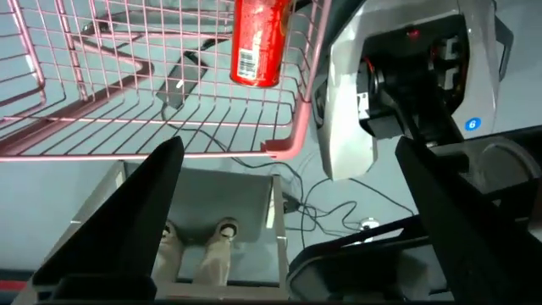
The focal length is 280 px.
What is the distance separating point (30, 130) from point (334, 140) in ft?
2.461

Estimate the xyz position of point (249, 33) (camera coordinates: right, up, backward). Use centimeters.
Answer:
(-2.6, 13.7, -29.6)

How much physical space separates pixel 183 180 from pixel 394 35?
3.198ft

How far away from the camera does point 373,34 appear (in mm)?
721

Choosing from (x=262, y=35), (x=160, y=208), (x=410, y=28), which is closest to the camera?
(x=160, y=208)

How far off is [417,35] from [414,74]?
0.388 feet

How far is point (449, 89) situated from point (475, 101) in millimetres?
83

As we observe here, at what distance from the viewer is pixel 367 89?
820 mm

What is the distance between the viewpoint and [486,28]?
0.727 m

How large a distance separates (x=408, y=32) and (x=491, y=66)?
0.290 m

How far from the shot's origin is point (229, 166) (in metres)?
1.193

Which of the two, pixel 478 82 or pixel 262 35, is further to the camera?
pixel 478 82

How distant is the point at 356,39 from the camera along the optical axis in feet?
2.375

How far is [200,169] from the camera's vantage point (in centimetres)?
119.1

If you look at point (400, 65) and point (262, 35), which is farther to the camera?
point (400, 65)

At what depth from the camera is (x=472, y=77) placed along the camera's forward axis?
2.616 ft

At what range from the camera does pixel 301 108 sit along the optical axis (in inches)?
11.57

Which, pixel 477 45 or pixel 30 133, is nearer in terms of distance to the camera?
pixel 30 133

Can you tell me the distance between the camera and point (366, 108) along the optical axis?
0.850 metres

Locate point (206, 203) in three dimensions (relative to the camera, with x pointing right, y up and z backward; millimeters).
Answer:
(-318, -222, -1293)

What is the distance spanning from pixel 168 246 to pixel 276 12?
1269 mm

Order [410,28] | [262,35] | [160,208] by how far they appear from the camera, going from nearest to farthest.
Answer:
[160,208]
[262,35]
[410,28]

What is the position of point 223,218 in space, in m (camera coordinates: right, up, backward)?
(-0.243, -0.305, -1.352)
